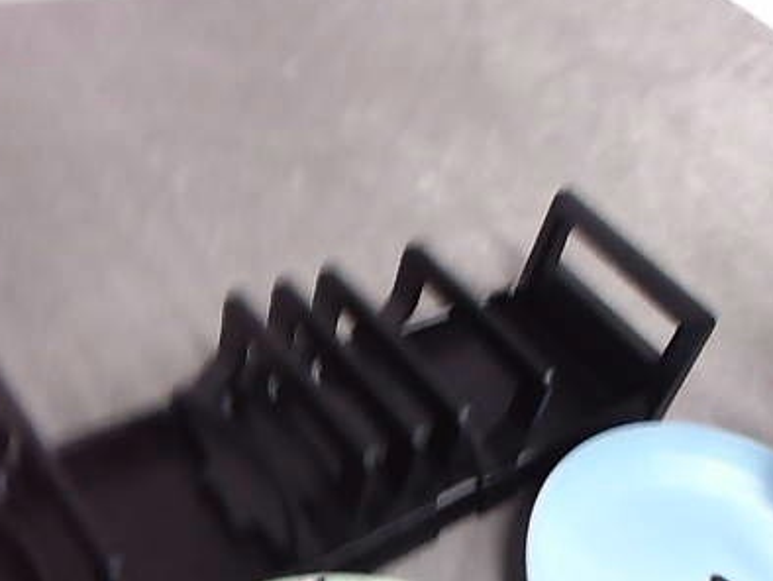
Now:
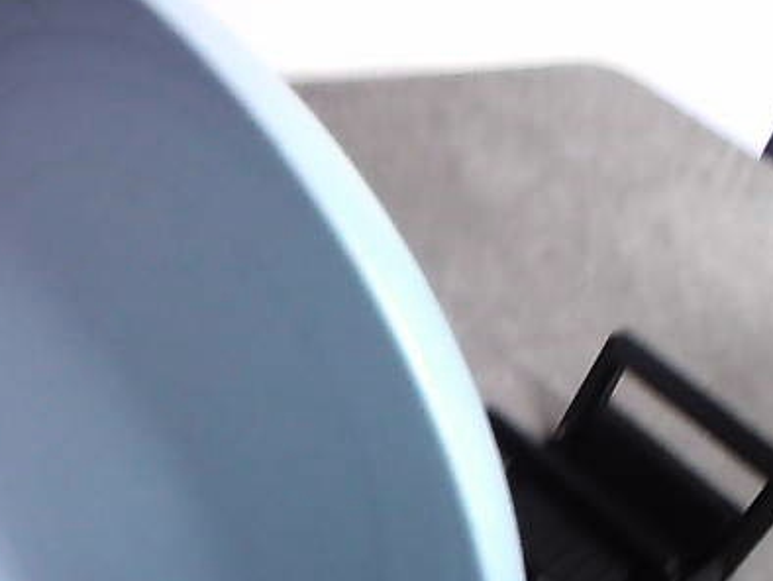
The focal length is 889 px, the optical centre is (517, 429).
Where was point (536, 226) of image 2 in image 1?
[547, 111]
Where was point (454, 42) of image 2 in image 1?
out of view
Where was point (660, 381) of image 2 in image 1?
[595, 231]
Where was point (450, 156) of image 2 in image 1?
[474, 44]
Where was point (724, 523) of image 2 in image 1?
[645, 364]
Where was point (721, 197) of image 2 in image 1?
[754, 90]
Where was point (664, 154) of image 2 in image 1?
[703, 47]
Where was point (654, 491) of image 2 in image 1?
[590, 338]
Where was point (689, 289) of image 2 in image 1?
[694, 174]
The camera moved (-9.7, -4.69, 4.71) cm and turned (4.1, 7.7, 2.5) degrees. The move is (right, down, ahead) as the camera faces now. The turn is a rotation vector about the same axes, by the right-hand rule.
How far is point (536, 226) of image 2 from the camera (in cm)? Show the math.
Same point in image 1: (547, 111)
Lens distortion: small
With the camera's turn undone = (547, 111) rotated by (-4.1, -7.7, -2.5) degrees = (416, 181)
Disparity in x = 416 - 536 = -120 px
Pixels from centre = 416 - 517 = -101 px
Depth = (focal length × move right - pixels from centre × move ahead) / disparity = (889 × (-9.7) - (-101) × 4.71) / (-120) = (-8623.3 - (-475.71)) / (-120) = -8147.59 / (-120) = 67.9 cm
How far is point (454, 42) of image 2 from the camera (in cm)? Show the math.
Same point in image 1: out of view, so can't triangulate
Estimated depth ≈ 84.2 cm
